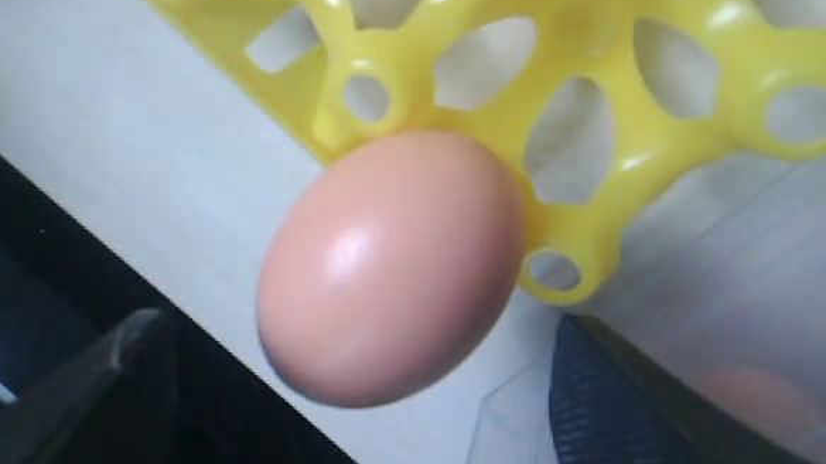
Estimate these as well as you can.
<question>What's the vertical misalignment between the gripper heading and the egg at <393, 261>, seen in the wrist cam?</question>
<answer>up 24mm</answer>
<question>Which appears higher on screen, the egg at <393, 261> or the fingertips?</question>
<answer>the egg at <393, 261></answer>
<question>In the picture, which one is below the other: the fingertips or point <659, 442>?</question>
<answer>point <659, 442></answer>
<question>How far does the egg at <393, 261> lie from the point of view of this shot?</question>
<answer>approx. 102mm</answer>
